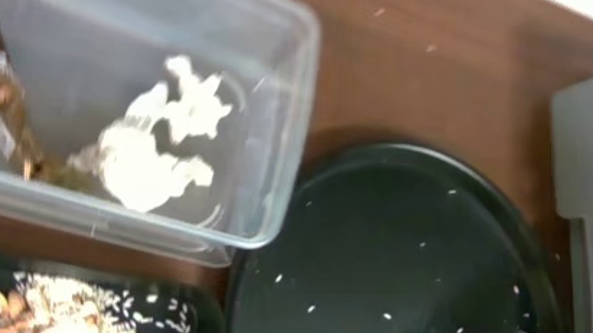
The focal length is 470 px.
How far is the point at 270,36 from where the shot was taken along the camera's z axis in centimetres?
38.0

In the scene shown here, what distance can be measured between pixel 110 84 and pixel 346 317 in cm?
28.4

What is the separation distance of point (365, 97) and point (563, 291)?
30.6 cm

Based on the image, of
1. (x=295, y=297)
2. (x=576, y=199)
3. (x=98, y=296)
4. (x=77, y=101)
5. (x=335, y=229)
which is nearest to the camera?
(x=98, y=296)

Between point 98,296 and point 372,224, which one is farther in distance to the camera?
point 372,224

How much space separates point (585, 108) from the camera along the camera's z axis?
56.6 centimetres

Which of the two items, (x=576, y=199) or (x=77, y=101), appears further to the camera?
(x=576, y=199)

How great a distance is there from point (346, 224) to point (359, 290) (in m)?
0.061

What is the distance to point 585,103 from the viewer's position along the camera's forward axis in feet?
1.866

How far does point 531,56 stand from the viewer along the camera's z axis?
0.622 meters

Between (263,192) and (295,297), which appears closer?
(263,192)

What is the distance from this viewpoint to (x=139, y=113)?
0.367 m

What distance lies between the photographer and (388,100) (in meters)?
0.504

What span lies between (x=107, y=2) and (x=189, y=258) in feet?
0.736

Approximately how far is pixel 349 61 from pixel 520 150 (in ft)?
0.775

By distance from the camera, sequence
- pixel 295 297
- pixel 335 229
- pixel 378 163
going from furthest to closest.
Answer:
pixel 378 163, pixel 335 229, pixel 295 297

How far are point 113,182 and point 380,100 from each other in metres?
0.288

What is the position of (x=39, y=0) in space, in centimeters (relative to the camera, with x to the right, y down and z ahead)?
(-21.1, -13.6, 37.9)

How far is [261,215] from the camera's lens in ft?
1.049

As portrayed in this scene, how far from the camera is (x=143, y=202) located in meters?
0.340

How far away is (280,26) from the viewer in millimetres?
366

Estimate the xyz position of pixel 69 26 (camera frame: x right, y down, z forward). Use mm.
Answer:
(-188, -116, 383)

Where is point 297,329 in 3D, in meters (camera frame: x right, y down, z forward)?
(0.001, 0.138, 0.390)
